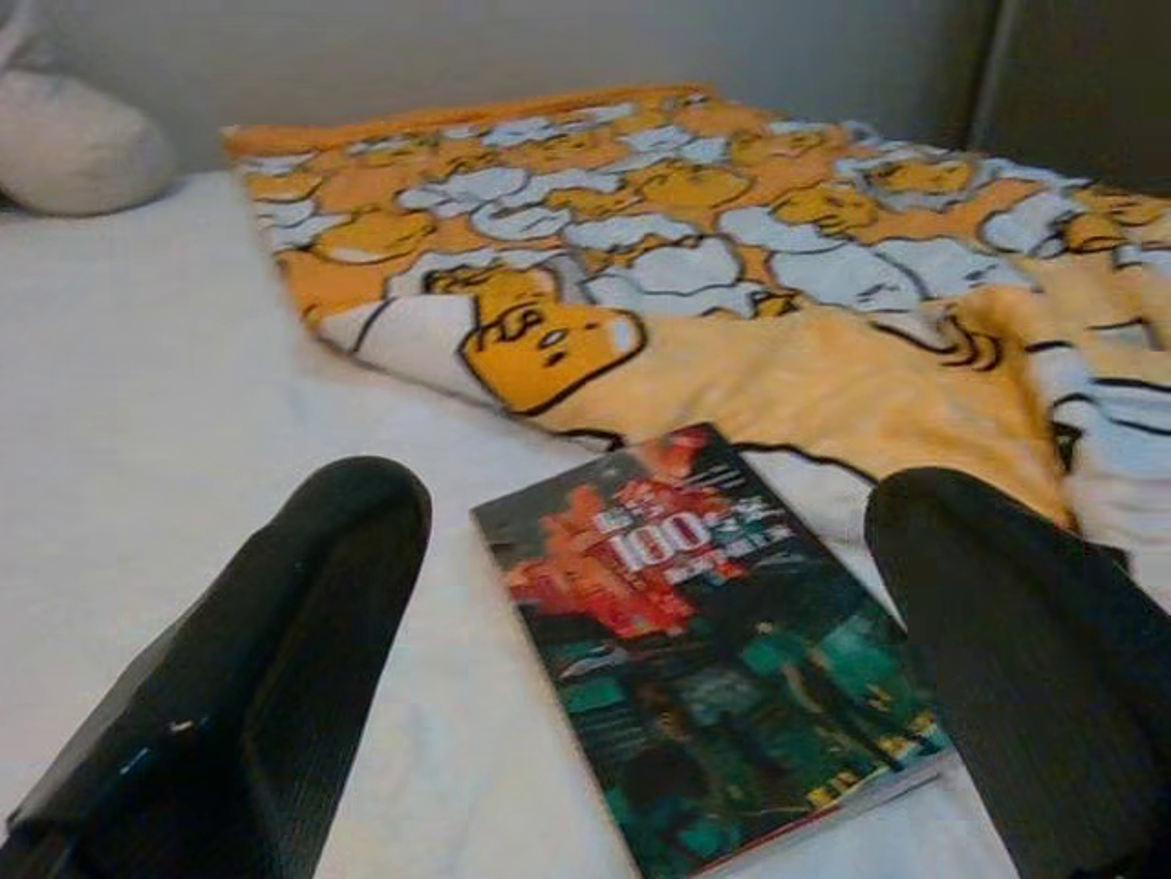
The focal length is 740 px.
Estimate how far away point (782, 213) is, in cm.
71.8
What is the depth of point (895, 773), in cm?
24.6
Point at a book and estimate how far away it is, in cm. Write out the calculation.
Pixel: (714, 632)
Opposite edges: (561, 703), (845, 571)
Size in the image = √((845 - 561)² + (703 - 571)²) = 313 px
Real size ≈ 13.3 cm
Distance from the camera = focal length · real size / size in the image = 740 · 13.3 / 313 = 31.4 cm
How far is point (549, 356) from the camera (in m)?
0.444
